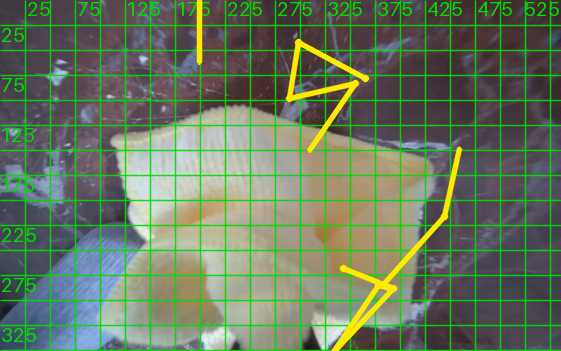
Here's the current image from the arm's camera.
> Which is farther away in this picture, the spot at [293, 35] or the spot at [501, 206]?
the spot at [501, 206]
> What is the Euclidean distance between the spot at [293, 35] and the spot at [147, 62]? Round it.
8 cm
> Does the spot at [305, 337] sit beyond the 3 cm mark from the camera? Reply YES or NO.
YES
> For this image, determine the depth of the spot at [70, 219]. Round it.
15 cm
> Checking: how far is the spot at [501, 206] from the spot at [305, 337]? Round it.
17 cm
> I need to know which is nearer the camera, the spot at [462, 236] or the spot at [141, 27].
the spot at [141, 27]
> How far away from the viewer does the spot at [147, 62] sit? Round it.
11 cm
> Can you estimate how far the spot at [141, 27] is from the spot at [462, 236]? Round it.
25 cm
